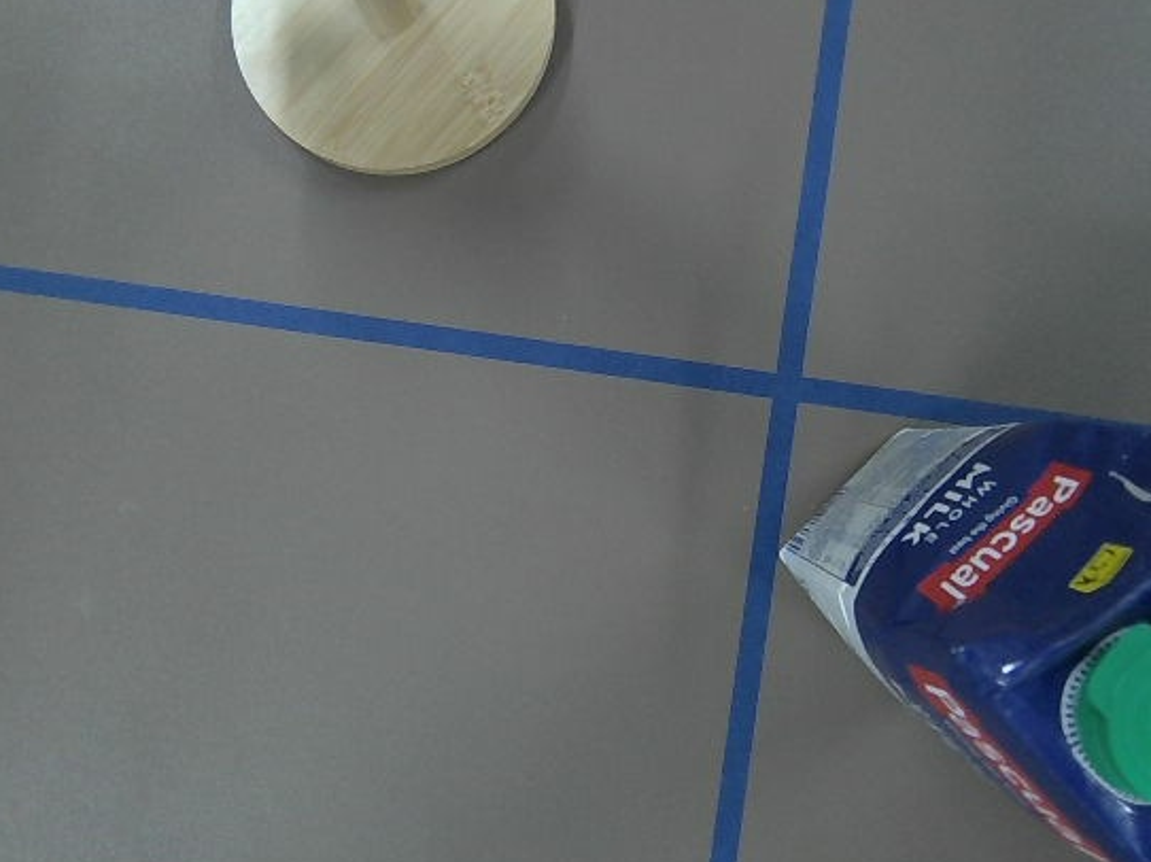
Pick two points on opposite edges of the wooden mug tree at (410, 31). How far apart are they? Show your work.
Actual span ~ 12.5 cm
Opposite edges: (232, 31), (553, 31)
Apparent span = 553 - 232 = 321 px
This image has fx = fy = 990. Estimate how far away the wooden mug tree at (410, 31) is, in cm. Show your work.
Depth = focal length * actual span / apparent span = 990 * 12.5 / 321 = 38.6 cm
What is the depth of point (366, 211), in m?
0.390
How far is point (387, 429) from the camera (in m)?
0.386
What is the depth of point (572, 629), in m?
0.380
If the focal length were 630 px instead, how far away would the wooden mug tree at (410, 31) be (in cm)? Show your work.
Depth = focal length * actual span / apparent span = 630 * 12.5 / 321 = 24.5 cm
